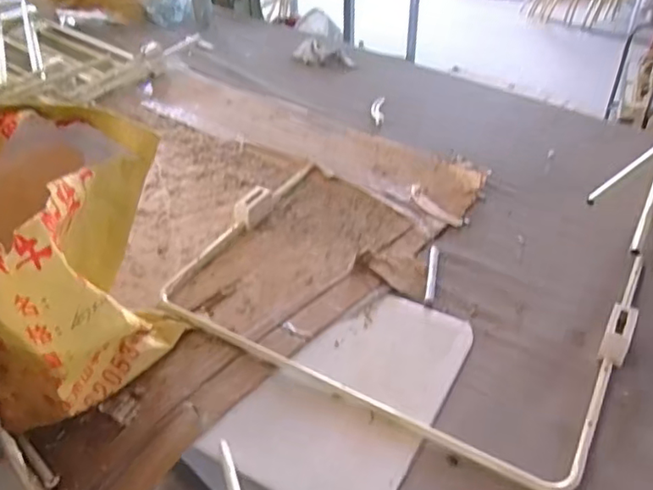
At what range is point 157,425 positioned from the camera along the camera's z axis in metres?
0.818

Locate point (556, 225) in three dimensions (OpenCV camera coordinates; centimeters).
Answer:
(43.5, -3.6, 114.8)

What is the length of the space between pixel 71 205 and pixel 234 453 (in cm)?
36.4

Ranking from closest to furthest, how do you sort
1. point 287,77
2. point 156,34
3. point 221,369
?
point 221,369 → point 287,77 → point 156,34

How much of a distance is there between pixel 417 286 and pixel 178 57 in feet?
4.165

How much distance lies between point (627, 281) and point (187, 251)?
777 millimetres

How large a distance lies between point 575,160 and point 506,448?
2.548 ft

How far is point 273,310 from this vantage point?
0.971 metres

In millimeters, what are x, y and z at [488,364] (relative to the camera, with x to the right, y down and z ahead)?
(238, 177, 888)

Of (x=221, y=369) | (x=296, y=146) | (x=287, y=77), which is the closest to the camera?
(x=221, y=369)

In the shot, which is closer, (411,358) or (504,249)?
(411,358)

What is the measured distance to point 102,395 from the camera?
0.833 meters

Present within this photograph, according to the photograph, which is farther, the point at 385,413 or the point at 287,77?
the point at 287,77

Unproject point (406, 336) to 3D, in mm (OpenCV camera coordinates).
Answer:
(125, 143, 933)

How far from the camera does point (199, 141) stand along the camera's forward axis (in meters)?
1.458

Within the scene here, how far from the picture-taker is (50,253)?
60.6 centimetres

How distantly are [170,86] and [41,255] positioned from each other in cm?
130.3

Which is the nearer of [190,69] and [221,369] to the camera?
[221,369]

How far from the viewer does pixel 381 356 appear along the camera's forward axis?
0.903m

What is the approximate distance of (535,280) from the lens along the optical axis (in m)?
1.021

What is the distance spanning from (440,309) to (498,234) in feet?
0.861

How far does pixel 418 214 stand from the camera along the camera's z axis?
119.3cm

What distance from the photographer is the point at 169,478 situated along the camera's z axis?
1485 millimetres
